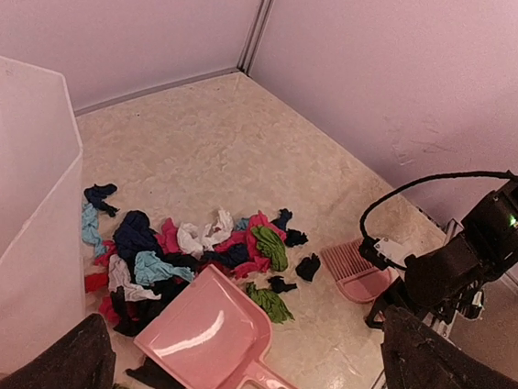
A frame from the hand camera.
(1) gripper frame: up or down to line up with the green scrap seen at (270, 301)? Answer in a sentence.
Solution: In gripper coordinates, the vertical direction toward the green scrap seen at (270, 301) is down.
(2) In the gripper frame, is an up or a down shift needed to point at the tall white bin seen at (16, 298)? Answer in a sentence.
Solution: In the end effector's frame, the vertical direction toward the tall white bin seen at (16, 298) is down.
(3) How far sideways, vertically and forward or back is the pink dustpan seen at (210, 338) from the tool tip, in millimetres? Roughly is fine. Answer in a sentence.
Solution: The three-part move needed to put the fingertips on the pink dustpan seen at (210, 338) is 40 mm to the left, 255 mm down and 175 mm forward.
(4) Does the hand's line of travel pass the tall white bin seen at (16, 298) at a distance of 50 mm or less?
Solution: no
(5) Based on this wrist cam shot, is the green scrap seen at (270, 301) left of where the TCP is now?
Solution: no
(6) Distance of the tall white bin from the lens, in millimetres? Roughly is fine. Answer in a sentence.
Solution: Along the camera's viewing axis, the tall white bin is 125 mm out.
